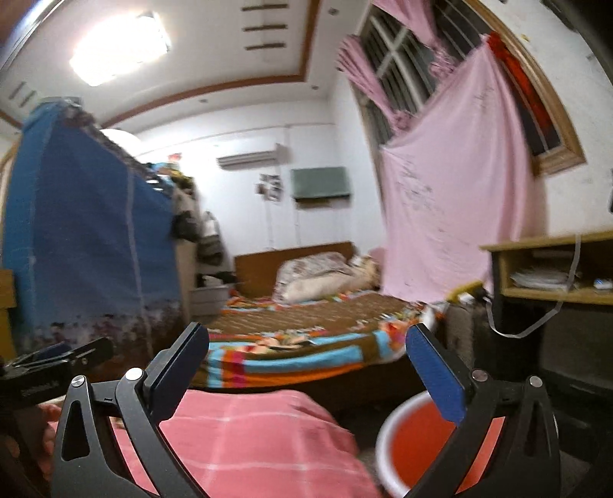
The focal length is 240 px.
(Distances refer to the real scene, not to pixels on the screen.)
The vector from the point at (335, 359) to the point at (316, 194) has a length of 2.35 m.
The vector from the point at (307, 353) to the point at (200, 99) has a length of 3.44 m.
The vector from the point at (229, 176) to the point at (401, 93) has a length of 2.24 m.
